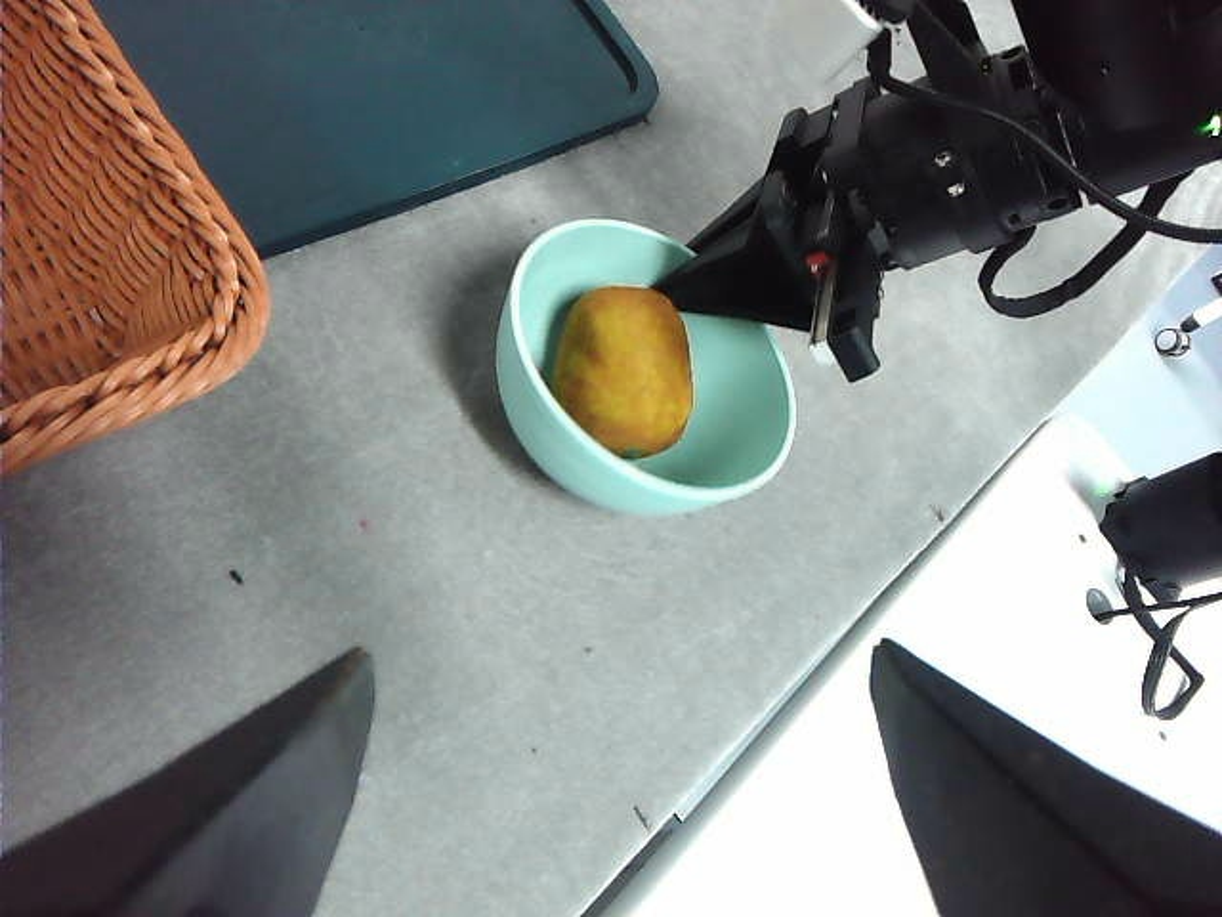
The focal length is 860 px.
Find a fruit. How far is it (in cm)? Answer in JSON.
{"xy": [625, 369], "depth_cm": 31.7}
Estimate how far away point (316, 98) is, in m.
0.354
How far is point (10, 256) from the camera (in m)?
0.273
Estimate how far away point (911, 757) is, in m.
0.106
